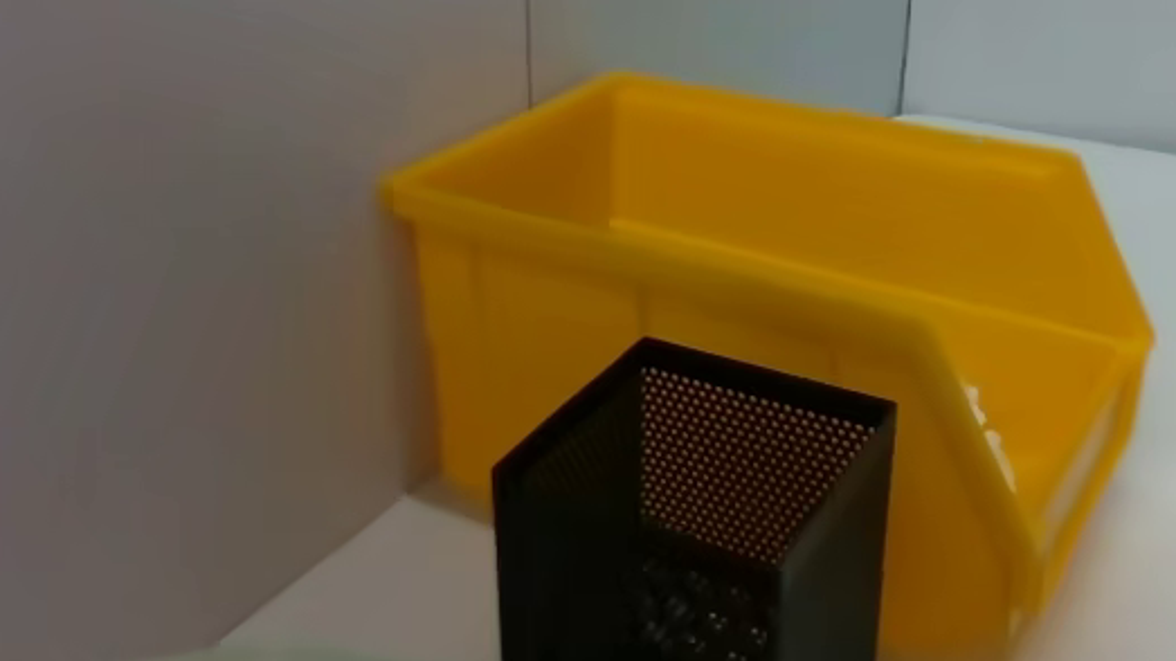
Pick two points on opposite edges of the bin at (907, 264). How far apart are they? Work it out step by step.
Physical size ~ 24.6 cm
Edges: (403, 171), (1109, 471)
Size in pixels = sqrt((1109 - 403)**2 + (471 - 171)**2) = 767 px
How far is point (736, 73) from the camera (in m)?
0.649
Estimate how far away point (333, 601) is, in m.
0.432
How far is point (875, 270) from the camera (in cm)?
49.7
